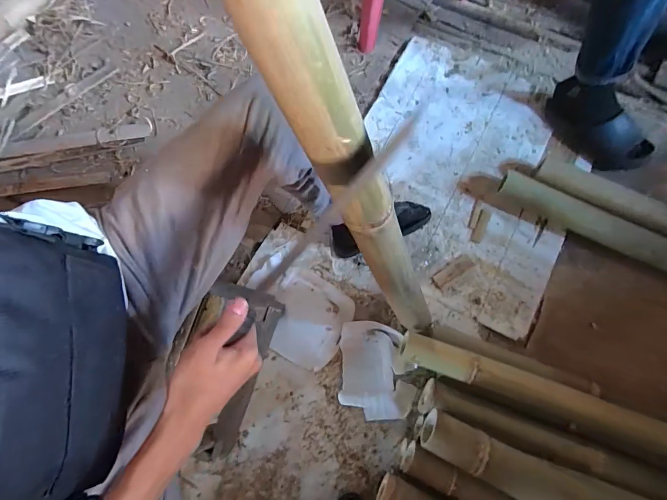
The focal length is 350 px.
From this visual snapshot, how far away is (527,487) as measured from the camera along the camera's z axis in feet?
2.053

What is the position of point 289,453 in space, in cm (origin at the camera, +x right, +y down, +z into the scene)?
(-9.5, 44.4, 76.7)

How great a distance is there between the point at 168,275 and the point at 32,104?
3.223 feet

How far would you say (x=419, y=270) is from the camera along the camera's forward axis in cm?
86.7

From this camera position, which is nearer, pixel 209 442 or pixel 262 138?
pixel 262 138

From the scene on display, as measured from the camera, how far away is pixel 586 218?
33.34 inches

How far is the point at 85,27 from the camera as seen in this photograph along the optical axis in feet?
3.689

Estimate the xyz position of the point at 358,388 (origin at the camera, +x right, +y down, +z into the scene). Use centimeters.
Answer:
(5.6, 31.1, 78.8)

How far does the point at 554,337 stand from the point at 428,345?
343 millimetres

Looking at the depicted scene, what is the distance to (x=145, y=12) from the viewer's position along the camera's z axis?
1151 millimetres

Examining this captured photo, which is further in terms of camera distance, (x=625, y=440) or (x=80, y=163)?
(x=80, y=163)

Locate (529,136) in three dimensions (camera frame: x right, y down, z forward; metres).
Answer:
(0.544, -0.316, 0.978)

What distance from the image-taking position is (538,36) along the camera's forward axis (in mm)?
1077

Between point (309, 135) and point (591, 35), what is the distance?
36.19 inches

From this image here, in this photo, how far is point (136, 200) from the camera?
17.57 inches

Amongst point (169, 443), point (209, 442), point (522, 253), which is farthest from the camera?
point (522, 253)

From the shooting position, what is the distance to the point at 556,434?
712mm

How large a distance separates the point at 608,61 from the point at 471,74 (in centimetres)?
32.4

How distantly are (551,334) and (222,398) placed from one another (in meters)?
0.797

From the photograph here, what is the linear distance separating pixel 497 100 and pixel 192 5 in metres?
1.017

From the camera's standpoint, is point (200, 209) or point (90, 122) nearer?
point (200, 209)

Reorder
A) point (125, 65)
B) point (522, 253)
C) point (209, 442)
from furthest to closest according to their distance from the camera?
point (125, 65), point (522, 253), point (209, 442)

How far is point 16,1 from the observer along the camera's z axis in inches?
43.13
